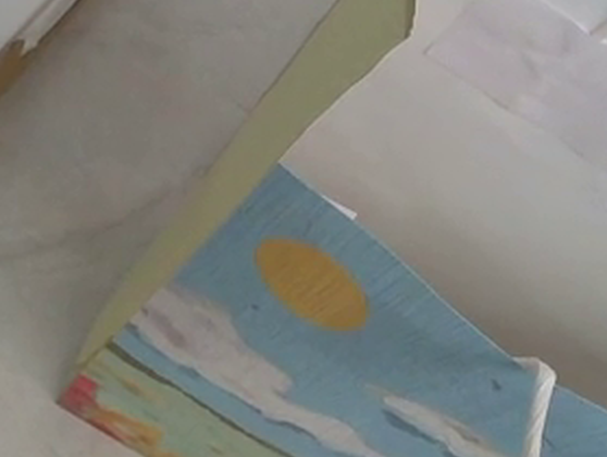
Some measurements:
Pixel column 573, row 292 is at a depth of 35.5 cm.
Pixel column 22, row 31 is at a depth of 40.8 cm.
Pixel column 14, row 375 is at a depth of 39.3 cm.
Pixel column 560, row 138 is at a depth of 29.1 cm.
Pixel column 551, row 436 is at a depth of 19.8 cm.
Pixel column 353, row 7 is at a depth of 22.6 cm.
